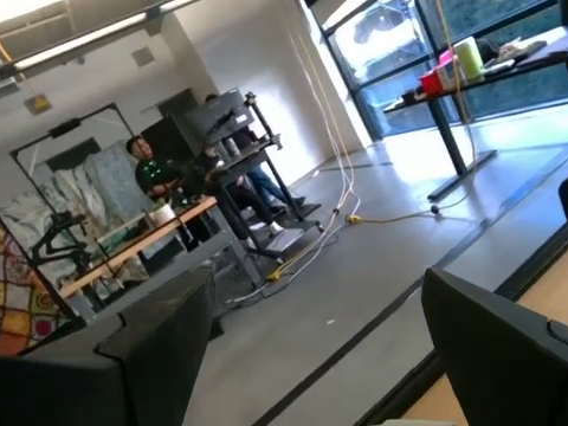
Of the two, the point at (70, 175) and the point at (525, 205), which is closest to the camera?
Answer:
I'd say the point at (525, 205).
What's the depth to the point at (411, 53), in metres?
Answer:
Estimated at 4.12 m.
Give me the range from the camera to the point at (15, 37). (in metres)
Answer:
3.61 m or so.
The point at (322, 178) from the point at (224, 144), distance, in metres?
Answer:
About 2.16 m, straight-line.
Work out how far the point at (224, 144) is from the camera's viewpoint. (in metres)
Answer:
Approximately 3.27 m.
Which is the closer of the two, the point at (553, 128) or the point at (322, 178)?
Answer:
That's the point at (553, 128).
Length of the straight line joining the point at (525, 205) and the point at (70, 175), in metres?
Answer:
That's roughly 3.97 m.
